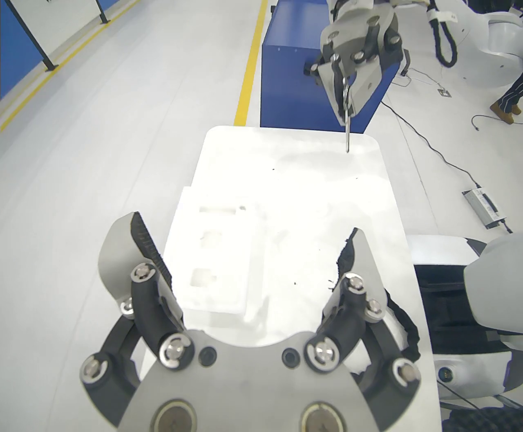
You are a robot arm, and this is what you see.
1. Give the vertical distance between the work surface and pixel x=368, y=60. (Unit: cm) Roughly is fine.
Approximately 39 cm
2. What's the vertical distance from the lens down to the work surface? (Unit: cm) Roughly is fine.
Approximately 47 cm
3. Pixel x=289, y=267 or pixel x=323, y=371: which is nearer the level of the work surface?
Pixel x=289, y=267
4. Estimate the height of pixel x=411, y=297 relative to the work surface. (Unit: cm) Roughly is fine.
Approximately 0 cm
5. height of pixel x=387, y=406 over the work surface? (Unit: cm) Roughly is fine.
Approximately 39 cm
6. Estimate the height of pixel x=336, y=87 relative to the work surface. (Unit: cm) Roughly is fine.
Approximately 37 cm
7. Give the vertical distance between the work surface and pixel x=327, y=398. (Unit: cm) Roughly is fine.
Approximately 40 cm
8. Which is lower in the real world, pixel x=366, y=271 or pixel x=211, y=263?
Pixel x=211, y=263
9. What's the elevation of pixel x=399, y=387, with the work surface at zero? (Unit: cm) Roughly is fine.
Approximately 39 cm
